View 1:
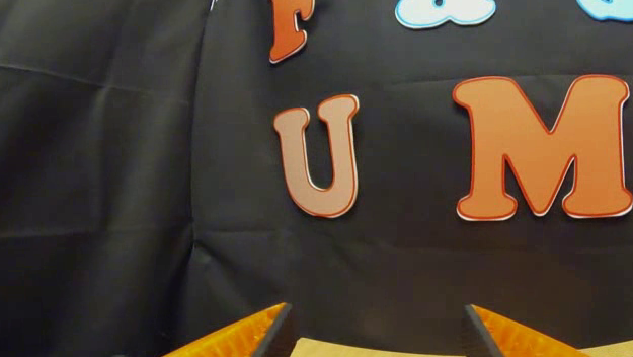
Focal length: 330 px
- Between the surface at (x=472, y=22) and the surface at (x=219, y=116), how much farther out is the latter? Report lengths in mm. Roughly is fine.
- Approximately 363 mm.
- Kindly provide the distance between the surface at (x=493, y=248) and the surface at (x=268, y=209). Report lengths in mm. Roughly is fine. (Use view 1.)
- Approximately 604 mm.
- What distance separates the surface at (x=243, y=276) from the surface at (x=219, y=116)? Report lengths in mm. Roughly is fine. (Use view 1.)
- Approximately 562 mm.
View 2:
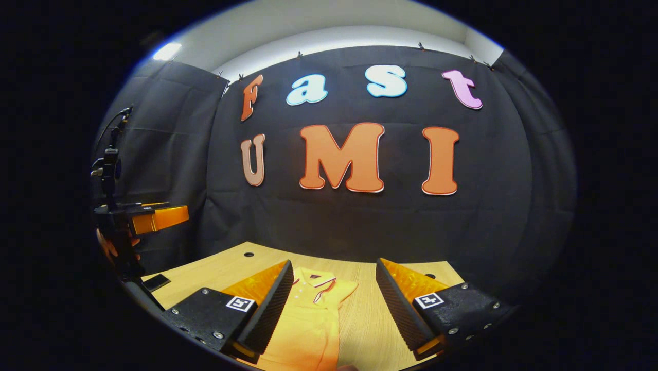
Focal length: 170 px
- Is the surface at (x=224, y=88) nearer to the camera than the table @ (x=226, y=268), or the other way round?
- The table @ (x=226, y=268).
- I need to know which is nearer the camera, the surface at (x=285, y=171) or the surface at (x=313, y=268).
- The surface at (x=313, y=268).
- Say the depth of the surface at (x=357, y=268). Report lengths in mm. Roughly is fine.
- Approximately 610 mm.
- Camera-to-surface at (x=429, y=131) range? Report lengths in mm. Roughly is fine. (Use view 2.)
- Approximately 547 mm.
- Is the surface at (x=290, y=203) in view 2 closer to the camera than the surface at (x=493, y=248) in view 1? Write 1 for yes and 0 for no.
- 0
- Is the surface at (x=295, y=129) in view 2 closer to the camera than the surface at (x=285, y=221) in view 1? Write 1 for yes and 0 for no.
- 1
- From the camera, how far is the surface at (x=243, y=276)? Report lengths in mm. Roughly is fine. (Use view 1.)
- Approximately 902 mm.
